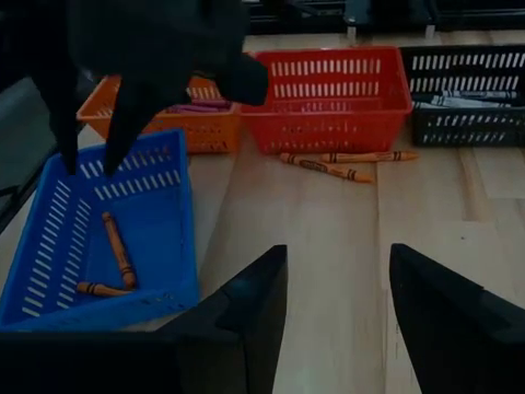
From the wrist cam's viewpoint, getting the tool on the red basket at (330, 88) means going up.
